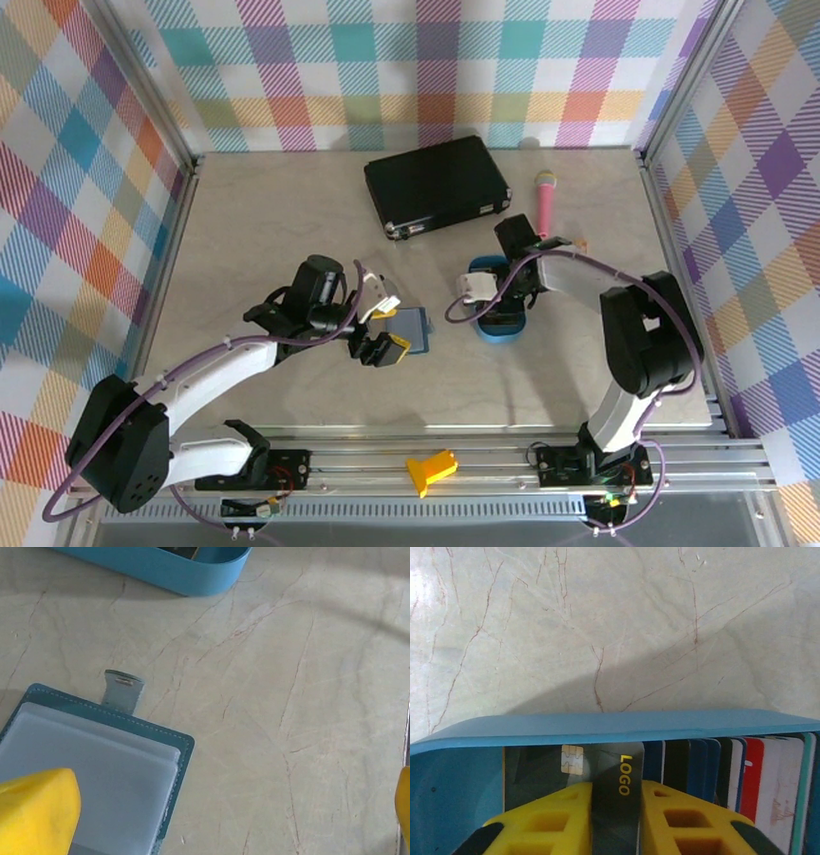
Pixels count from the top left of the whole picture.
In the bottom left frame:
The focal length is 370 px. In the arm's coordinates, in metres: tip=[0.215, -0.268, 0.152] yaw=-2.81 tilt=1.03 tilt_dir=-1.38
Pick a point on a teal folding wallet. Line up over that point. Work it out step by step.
Teal folding wallet: at (97, 780)
Where the gripper would land: (180, 839)
Gap right in the image ≈ -0.047 m
Gap up in the image ≈ 0.026 m
Image right, in the arm's axes = (cos(yaw), sin(yaw)) = (cos(-2.81), sin(-2.81)) = (-0.946, -0.326)
Image up, in the arm's axes = (-sin(yaw), cos(yaw)) = (0.326, -0.946)
Move = gap right × image right + gap up × image up = -0.047 × (-0.946, -0.326) + 0.026 × (0.326, -0.946) = (0.053, -0.009) m
Target = tip + move = (0.215, -0.268) + (0.053, -0.009) = (0.268, -0.277) m
Distance to move = √(0.053² + (-0.009)²) = 0.054 m
Already lined up (within 0.02 m)? 0.054 ≥ 0.02, so no
